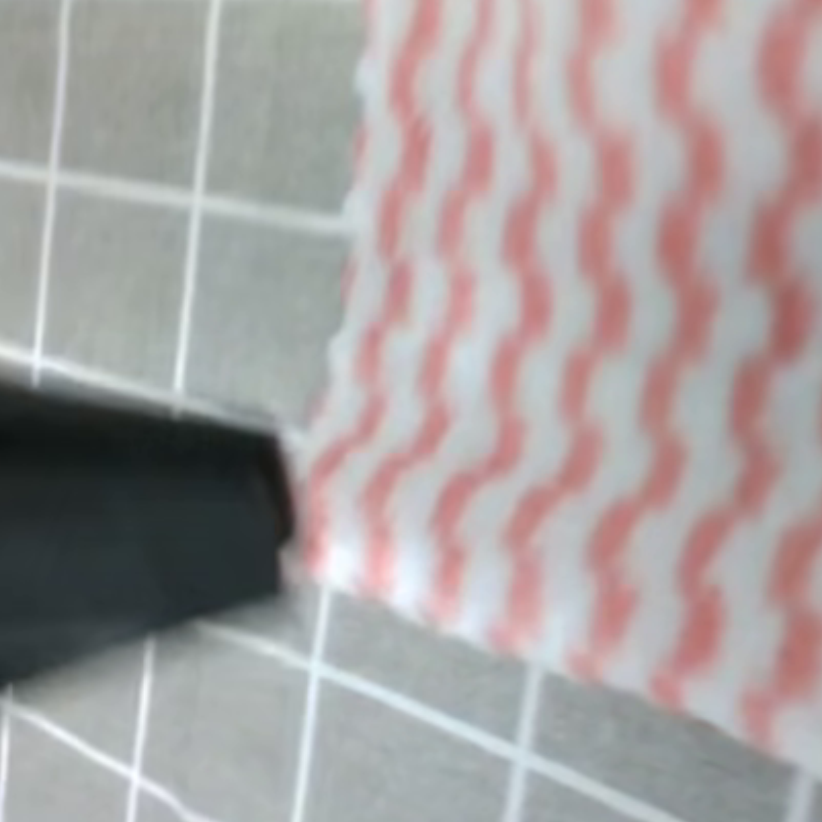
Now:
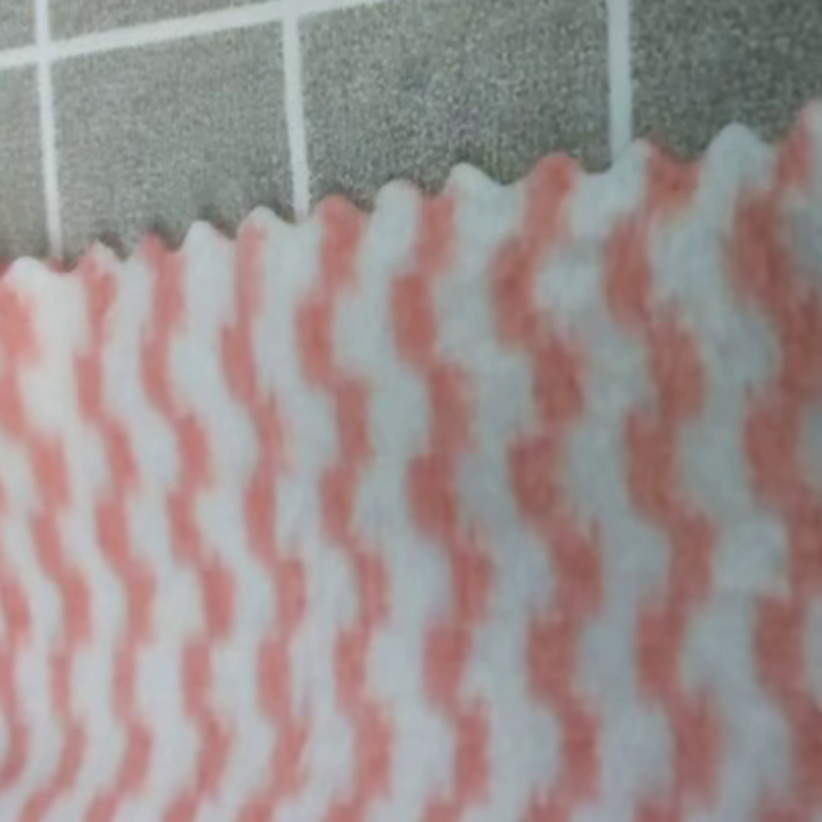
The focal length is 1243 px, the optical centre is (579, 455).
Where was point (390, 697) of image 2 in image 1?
out of view
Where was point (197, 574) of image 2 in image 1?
[773, 294]
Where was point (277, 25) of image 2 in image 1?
out of view
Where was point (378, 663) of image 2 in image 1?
out of view
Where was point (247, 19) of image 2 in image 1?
out of view
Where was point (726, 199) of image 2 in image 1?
out of view
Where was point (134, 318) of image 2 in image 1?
[759, 10]
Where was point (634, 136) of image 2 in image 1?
out of view
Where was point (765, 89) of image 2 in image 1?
out of view
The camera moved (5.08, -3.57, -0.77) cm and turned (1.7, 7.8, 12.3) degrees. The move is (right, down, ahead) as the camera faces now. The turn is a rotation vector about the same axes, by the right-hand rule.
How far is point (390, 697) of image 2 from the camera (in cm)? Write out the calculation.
Match in image 1: out of view, so can't triangulate
Depth: about 15.5 cm
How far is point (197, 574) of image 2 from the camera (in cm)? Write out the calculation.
Match in image 1: (773, 294)
Lens distortion: small
With the camera's turn undone = (773, 294) rotated by (-1.7, -7.8, -12.3) degrees = (569, 313)
Disparity in x = 569 - 197 = 372 px
Pixels from centre = 569 - 579 = -10 px
Depth = (focal length * move right - pixels from centre * move ahead) / disparity = (1243 * 5.08 - (-10) * (-0.77)) / 372 = (6314.44 - 7.7) / 372 = 6306.74 / 372 = 17.0 cm
